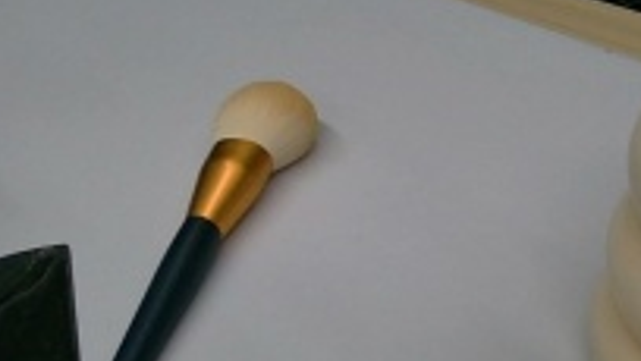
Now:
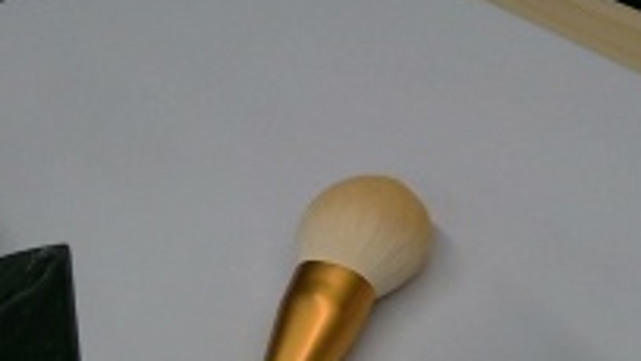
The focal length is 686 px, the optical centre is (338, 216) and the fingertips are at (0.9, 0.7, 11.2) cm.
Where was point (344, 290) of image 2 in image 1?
[248, 156]
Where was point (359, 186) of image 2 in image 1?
[258, 88]
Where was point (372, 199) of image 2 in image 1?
[267, 94]
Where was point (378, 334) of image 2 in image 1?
[279, 192]
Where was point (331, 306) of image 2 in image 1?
[238, 166]
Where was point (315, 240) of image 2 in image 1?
[226, 125]
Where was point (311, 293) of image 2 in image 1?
[223, 158]
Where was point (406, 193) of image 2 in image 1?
[296, 92]
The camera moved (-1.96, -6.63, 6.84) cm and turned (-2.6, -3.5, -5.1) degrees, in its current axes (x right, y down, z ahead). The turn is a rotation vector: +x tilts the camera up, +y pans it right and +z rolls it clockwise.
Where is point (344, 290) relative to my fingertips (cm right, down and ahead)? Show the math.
In image 1: (248, 156)
Lens distortion: small
Without the rotation = (248, 156) rotated by (2.6, 3.5, 5.1) degrees = (297, 119)
Disparity in y = 119 − 290 = -171 px
Pixels from centre = 119 − 216 = -97 px
Depth = (focal length × move down − pixels from centre × move ahead) / disparity = (686 × (-6.63) − (-97) × 6.84) / (-171) = (-4548.18 − (-663.48)) / (-171) = -3884.7 / (-171) = 22.7 cm
Right of the camera = (x − centre x) × depth / focal length = (344 − 338) × 22.7 / 686 = 0.2 cm
Down from the camera = (y − centre y) × depth / focal length = (290 − 216) × 22.7 / 686 = 2.4 cm
Offset = (right, down, depth) − fingertips = (0.2, 2.4, 22.7) − (0.9, 0.7, 11.2) = (-0.7, 1.7, 11.5) cm
Between the fingers? no
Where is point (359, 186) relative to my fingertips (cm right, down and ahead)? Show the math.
In image 1: (258, 88)
Lens distortion: small
Without the rotation = (258, 88) rotated by (2.6, 3.5, 5.1) degrees = (313, 51)
Disparity in y = 51 − 186 = -135 px
Pixels from centre = 51 − 216 = -165 px
Depth = (focal length × move down − pixels from centre × move ahead) / disparity = (686 × (-6.63) − (-165) × 6.84) / (-135) = (-4548.18 − (-1128.6)) / (-135) = -3419.58 / (-135) = 25.3 cm
Right of the camera = (x − centre x) × depth / focal length = (359 − 338) × 25.3 / 686 = 0.8 cm
Down from the camera = (y − centre y) × depth / focal length = (186 − 216) × 25.3 / 686 = -1.1 cm
Offset = (right, down, depth) − fingertips = (0.8, -1.1, 25.3) − (0.9, 0.7, 11.2) = (-0.1, -1.8, 14.1) cm
Between the fingers? no
